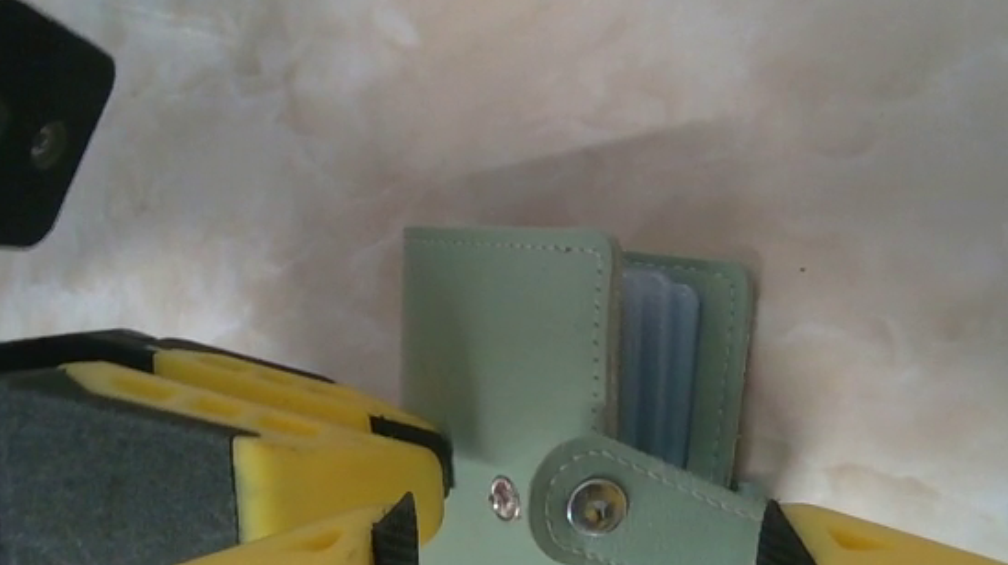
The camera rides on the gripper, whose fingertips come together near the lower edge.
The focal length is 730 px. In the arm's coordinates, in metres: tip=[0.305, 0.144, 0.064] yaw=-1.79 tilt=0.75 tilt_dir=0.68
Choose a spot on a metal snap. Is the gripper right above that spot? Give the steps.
Metal snap: at (595, 510)
Going straight down, the gripper lands at: (716, 469)
Gap right in the image ≈ -0.014 m
Gap up in the image ≈ -0.005 m
Image right, in the arm's axes = (cos(yaw), sin(yaw)) = (cos(-1.79), sin(-1.79)) = (-0.217, -0.976)
Image up, in the arm's axes = (-sin(yaw), cos(yaw)) = (0.976, -0.217)
Move = gap right × image right + gap up × image up = -0.014 × (-0.217, -0.976) + (-0.005) × (0.976, -0.217) = (-0.002, 0.015) m
Target = tip + move = (0.305, 0.144) + (-0.002, 0.015) = (0.303, 0.159) m
Distance to move = √((-0.002)² + 0.015²) = 0.015 m
Lined up (within 0.02 m)? 0.015 < 0.02, so yes
